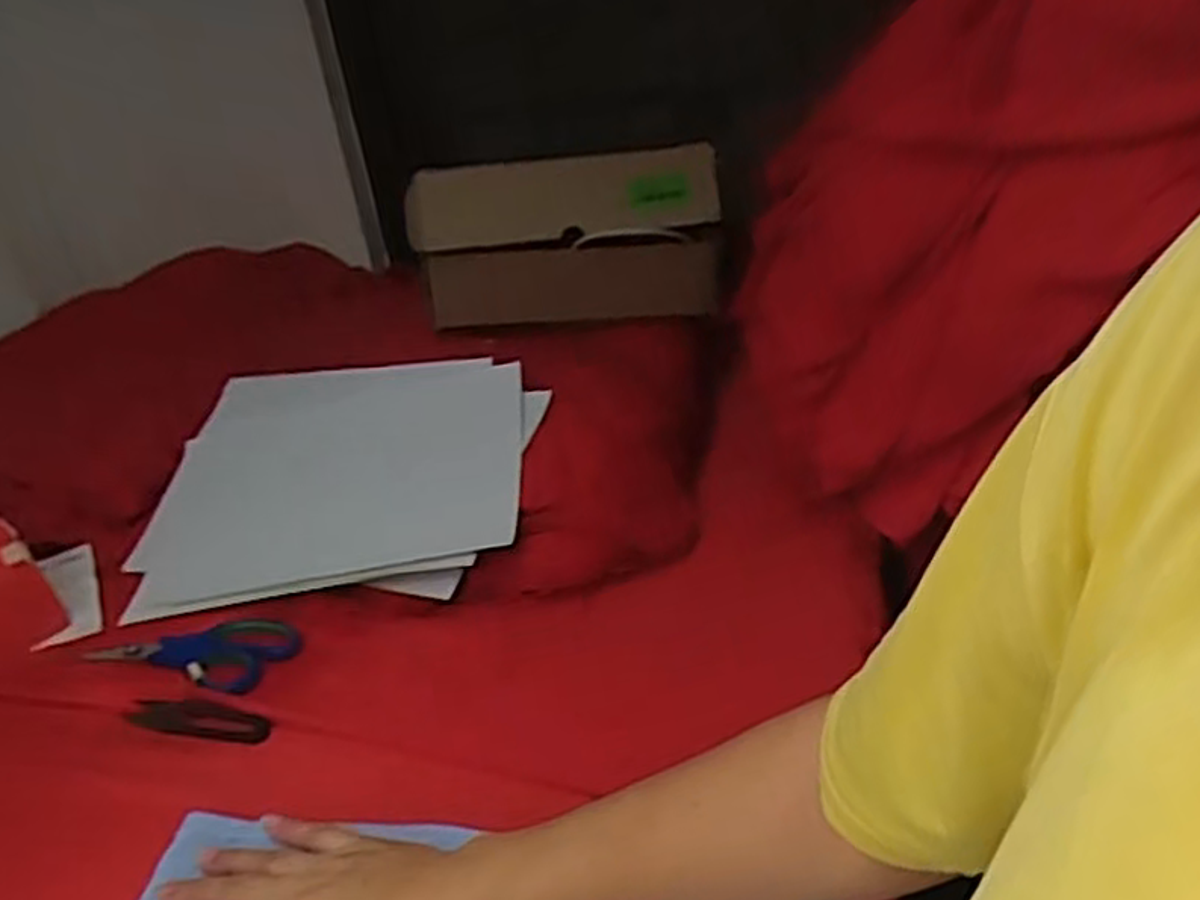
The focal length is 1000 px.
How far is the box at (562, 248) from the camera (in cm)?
90.2
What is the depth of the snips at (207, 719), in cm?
62.6
